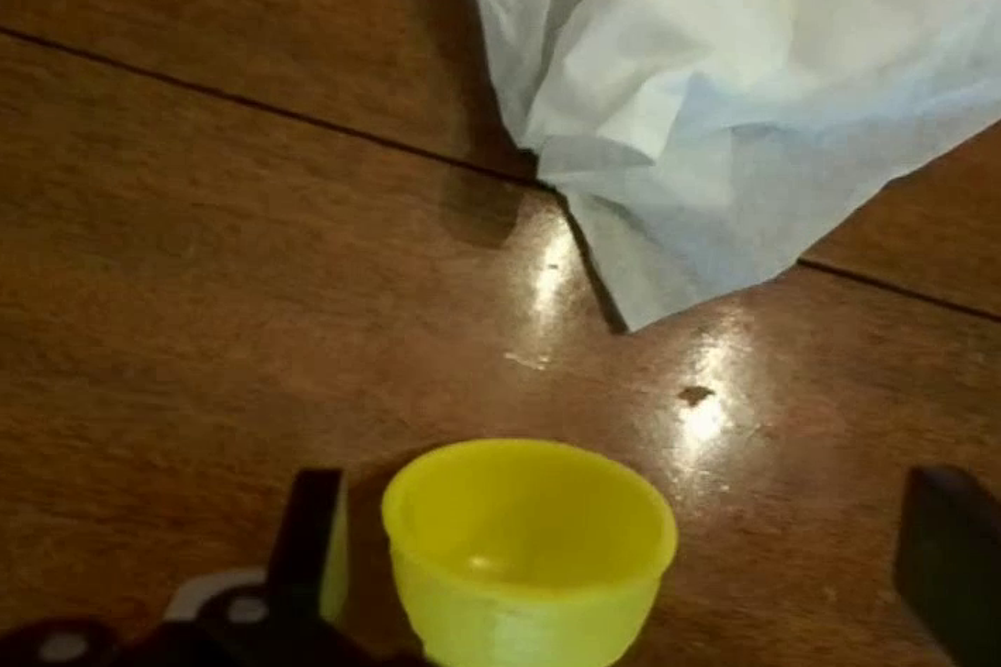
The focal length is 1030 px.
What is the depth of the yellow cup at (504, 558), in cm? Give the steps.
Actual span ≈ 5.5 cm
Edges: (382, 518), (651, 607)
Span in the image = √((651 − 382)² + (607 − 518)²) = 283 px
Distance = focal length × actual span ÷ span in the image = 1030 × 5.5 ÷ 283 = 20.0 cm
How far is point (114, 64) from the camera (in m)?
0.24
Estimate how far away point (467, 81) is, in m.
0.26
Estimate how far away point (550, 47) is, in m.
0.24
